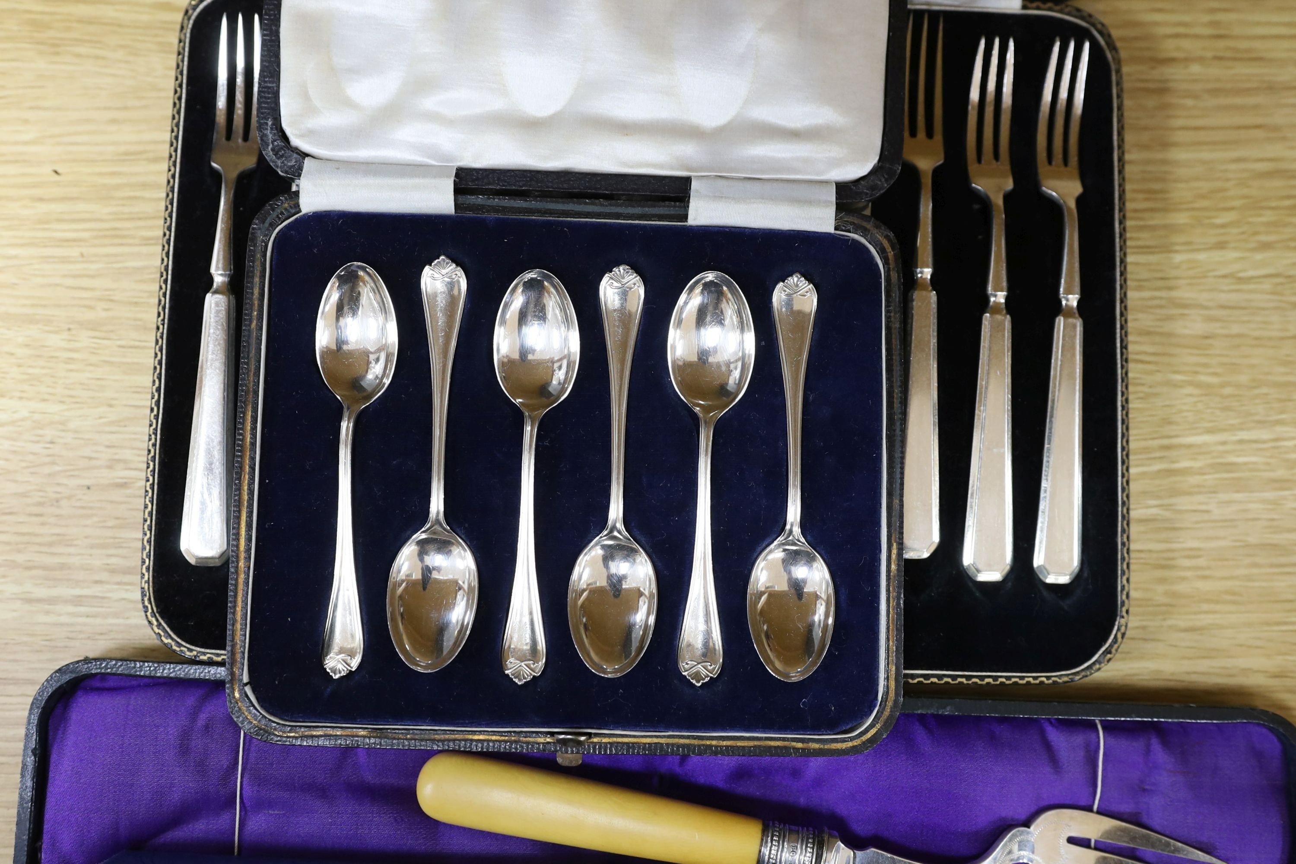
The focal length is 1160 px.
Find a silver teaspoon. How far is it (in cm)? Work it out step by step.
Location: (354, 384)
Opposite edges: (338, 675), (358, 263)
Size in pixels = sqrt((358 - 338)**2 + (675 - 263)**2) = 412 px
Real size ~ 11.0 cm
Depth = focal length * real size / size in pixels = 1160 * 11.0 / 412 = 31.0 cm
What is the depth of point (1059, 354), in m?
0.335
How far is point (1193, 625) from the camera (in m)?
0.355
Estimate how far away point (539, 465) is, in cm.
31.4
